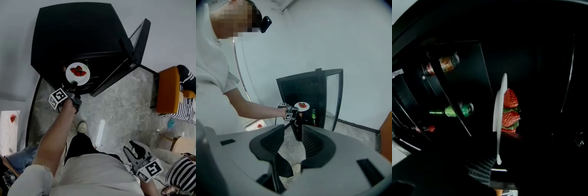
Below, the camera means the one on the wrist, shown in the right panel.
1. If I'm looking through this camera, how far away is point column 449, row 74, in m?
0.322 meters
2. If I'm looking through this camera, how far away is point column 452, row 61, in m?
0.277 meters
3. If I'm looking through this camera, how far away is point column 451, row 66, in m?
0.283 meters
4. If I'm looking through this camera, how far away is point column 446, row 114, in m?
0.381 meters
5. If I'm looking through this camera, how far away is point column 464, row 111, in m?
0.342 meters
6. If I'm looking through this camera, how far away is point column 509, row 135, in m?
0.098 meters
